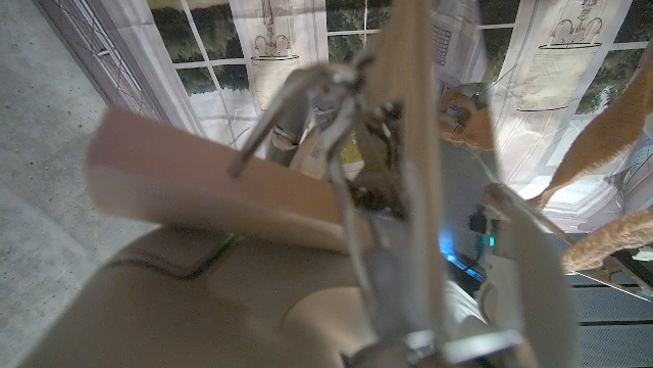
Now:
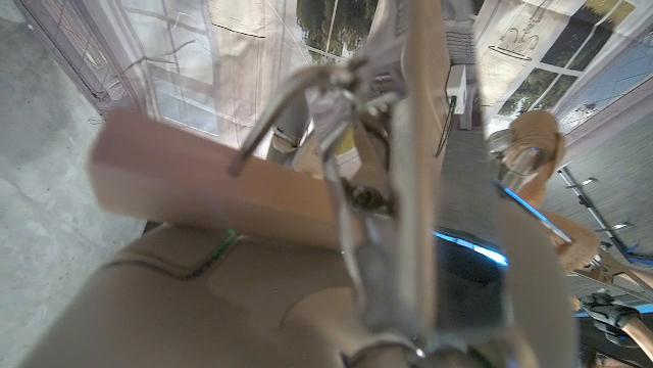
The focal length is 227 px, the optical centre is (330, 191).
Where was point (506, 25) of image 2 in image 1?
[554, 19]
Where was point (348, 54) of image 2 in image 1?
hidden
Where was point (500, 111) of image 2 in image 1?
[578, 110]
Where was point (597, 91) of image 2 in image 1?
out of view
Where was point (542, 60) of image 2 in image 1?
[616, 41]
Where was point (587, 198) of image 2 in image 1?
out of view
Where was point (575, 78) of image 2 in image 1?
out of view
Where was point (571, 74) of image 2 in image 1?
out of view
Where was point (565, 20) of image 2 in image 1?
out of view
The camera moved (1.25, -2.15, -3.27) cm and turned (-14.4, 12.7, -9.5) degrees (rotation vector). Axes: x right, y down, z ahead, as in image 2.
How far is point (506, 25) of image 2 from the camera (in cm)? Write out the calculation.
Match in image 1: (554, 19)
Lens distortion: small, but non-square pixels can throw off triangulation
Depth ≈ 44.1 cm
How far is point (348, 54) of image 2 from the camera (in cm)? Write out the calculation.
Match in image 1: hidden, so can't triangulate
Depth ≈ 48.5 cm
